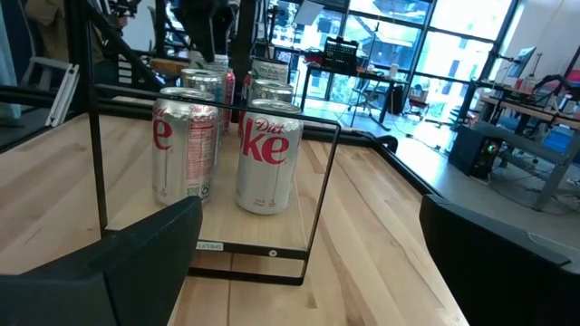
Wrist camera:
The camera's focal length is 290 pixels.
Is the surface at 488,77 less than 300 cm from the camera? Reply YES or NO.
NO
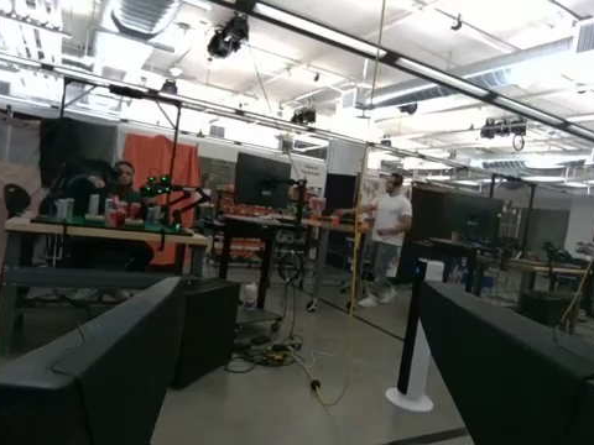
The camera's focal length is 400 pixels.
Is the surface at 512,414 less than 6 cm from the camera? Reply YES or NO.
NO
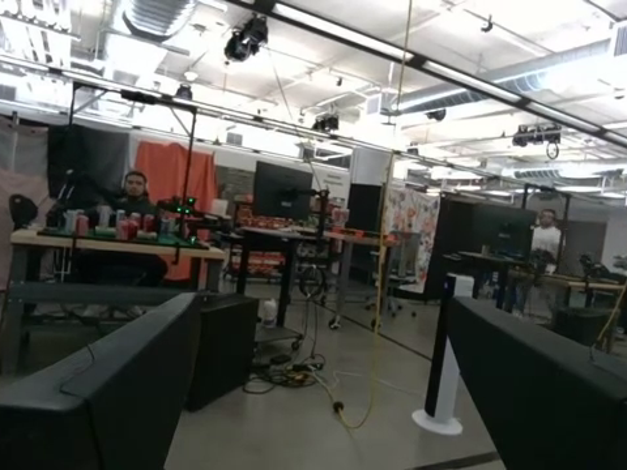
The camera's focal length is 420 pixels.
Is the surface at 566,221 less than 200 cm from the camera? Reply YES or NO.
NO
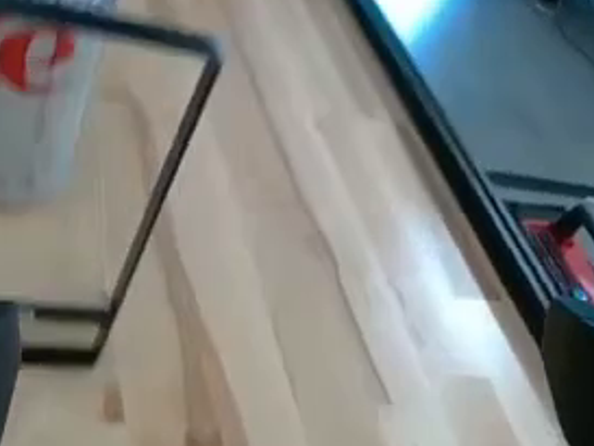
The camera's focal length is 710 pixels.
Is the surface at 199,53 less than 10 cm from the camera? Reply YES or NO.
NO
